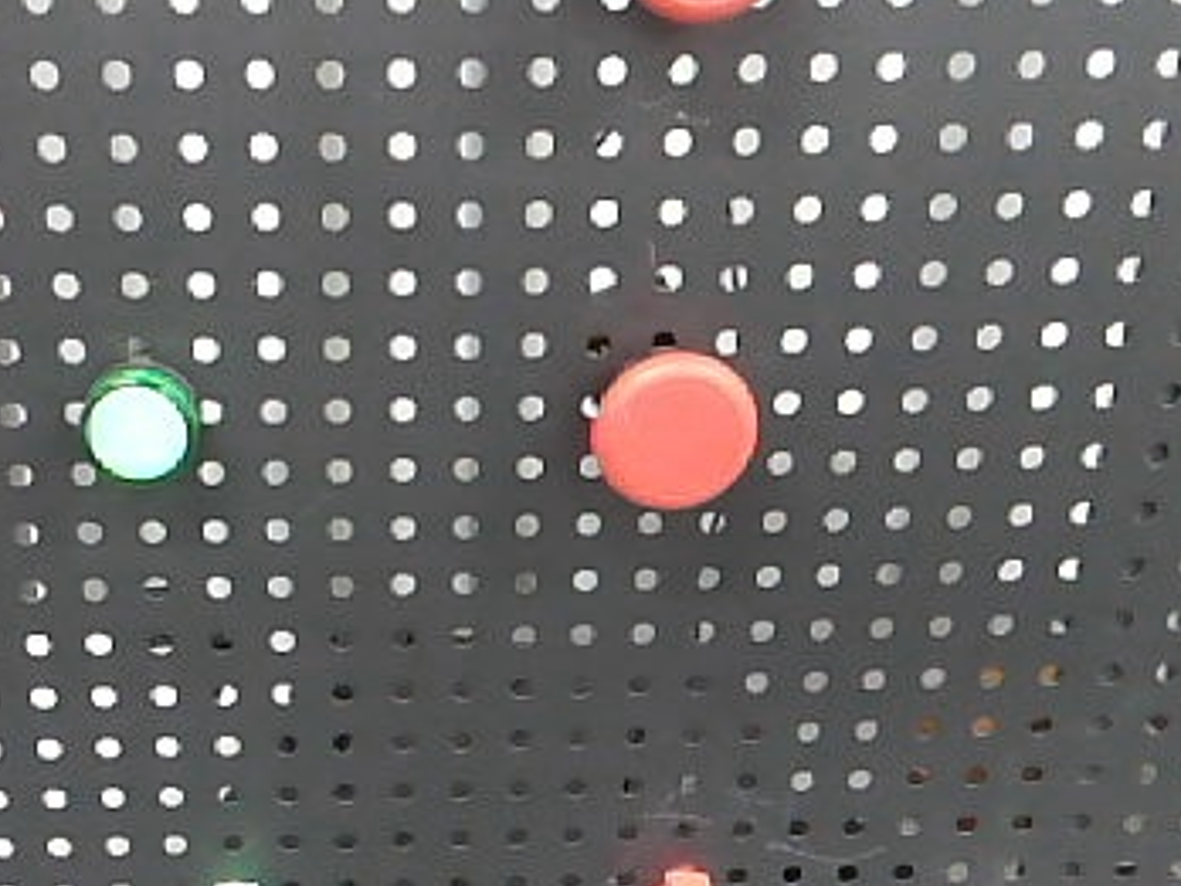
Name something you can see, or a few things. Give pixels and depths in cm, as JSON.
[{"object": "black perforated pegboard panel", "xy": [66, 568], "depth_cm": 42.2}, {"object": "green round push button", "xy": [140, 422], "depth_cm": 39.4}]
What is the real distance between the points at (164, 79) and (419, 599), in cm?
14.1
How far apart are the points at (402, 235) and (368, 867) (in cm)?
17.6
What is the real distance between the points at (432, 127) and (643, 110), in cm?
4.8
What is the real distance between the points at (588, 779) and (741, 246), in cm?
14.8
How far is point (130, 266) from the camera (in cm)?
39.0
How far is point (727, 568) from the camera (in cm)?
42.9
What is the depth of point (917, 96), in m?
0.383
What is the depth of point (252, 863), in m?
0.467
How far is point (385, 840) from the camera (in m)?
0.464
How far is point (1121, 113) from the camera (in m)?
0.385
